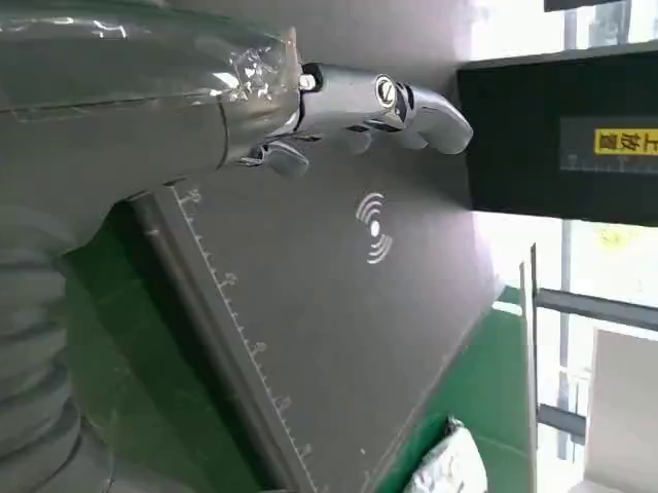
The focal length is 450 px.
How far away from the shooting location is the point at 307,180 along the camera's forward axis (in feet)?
0.732

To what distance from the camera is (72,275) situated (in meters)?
0.167

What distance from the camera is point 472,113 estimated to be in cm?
33.6

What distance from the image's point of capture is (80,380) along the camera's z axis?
0.176 m
